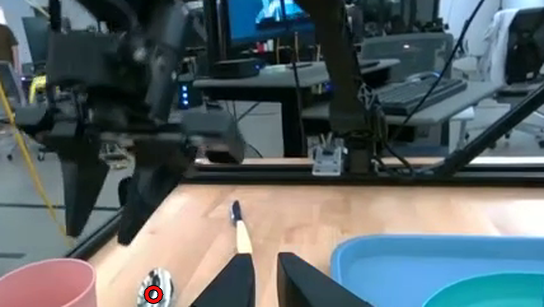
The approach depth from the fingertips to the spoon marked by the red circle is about 28.5 cm.
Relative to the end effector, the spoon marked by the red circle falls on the left.
